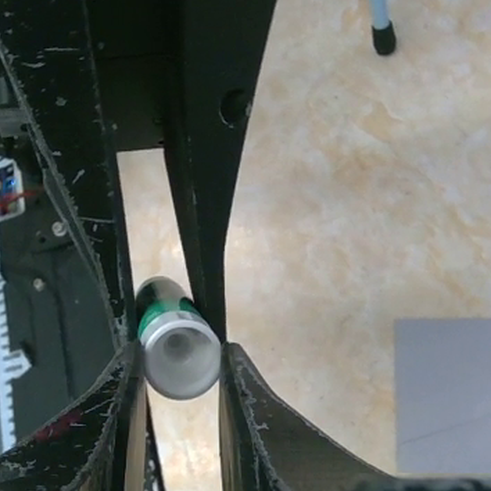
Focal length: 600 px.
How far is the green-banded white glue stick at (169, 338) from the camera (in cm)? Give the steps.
Actual size ≈ 1.7 cm
Endpoints: (141, 343), (212, 331)
Size in pixels = √((212 − 141)² + (343 − 331)²) = 72 px
Distance = focal length × actual size / size in pixels = 600 × 1.7 / 72 = 14.2 cm
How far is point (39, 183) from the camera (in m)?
0.572
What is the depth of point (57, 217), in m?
0.553
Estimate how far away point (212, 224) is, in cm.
15.7
